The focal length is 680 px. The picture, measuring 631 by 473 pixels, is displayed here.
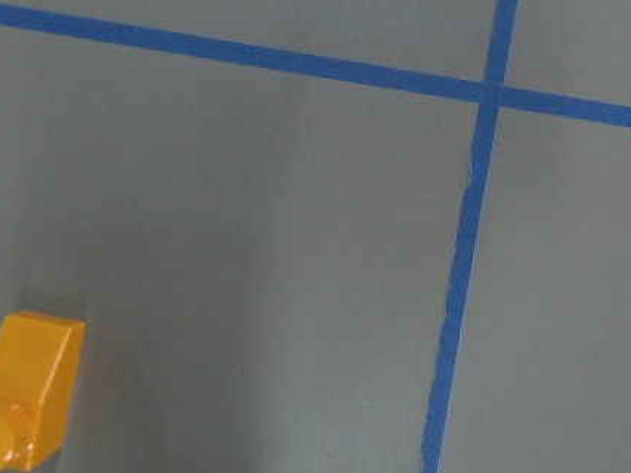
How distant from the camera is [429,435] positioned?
332mm

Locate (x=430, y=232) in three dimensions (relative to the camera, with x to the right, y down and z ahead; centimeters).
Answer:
(5.6, -0.2, 33.0)

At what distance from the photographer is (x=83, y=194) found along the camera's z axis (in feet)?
1.095

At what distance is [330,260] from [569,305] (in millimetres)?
119

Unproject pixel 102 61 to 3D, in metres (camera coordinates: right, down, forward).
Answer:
(-0.101, -0.083, 0.332)

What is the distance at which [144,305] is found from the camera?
0.334 meters

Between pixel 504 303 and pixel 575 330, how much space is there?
3.7 centimetres

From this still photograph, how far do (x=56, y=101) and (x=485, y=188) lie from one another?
0.210m

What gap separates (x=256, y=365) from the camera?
0.333 m

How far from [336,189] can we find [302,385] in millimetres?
97

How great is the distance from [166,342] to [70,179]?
0.298 ft

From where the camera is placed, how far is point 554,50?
327 mm

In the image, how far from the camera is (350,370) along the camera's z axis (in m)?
0.332

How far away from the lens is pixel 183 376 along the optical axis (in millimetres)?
334

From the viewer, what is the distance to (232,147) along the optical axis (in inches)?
13.05

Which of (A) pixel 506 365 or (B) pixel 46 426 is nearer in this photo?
(B) pixel 46 426

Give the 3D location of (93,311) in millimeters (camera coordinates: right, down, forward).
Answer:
(-107, 36, 335)

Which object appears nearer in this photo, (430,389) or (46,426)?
(46,426)

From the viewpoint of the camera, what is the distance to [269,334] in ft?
1.092

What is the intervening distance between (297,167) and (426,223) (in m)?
0.068
